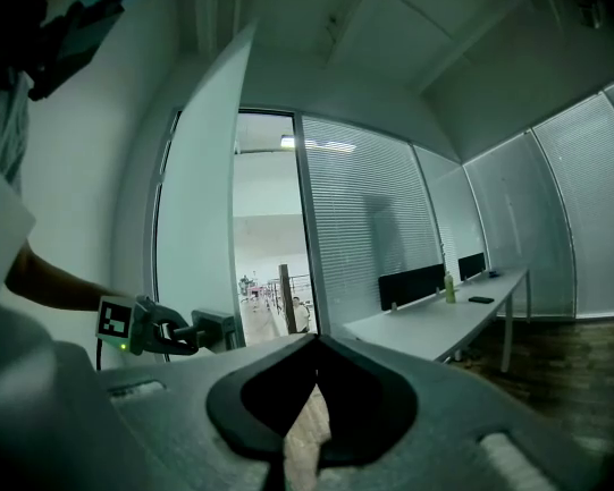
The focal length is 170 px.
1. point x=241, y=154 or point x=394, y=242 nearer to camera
point x=394, y=242
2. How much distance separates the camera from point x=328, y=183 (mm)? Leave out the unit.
1099
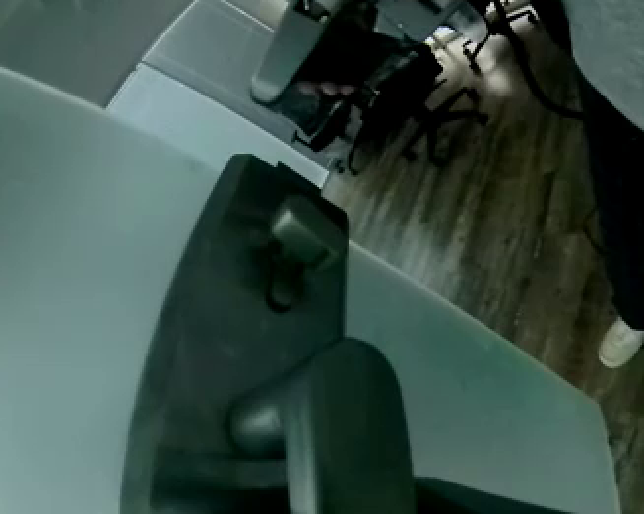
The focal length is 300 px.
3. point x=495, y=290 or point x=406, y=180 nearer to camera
point x=495, y=290
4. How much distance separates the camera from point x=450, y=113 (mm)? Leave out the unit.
1632
